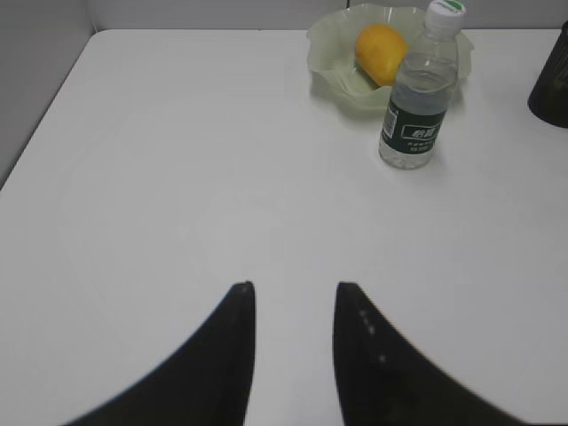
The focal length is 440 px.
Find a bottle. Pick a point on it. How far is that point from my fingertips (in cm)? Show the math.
Where the fingertips would meet: at (293, 326), depth: about 12.0 cm
Bottle: at (427, 75), depth: about 39.8 cm
Forward = object depth - fingertip depth = 39.8 - 12.0 = 27.8 cm
Right of the fingertips: about 12.7 cm
Down from the fingertips: about -14.6 cm
Total distance = sqrt(forward^2 + right^2 + down^2) = sqrt(27.8^2 + 12.7^2 + (-14.6)^2) = 33.9 cm
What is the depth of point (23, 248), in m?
0.407
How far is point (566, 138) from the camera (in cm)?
51.5
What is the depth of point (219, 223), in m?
0.427
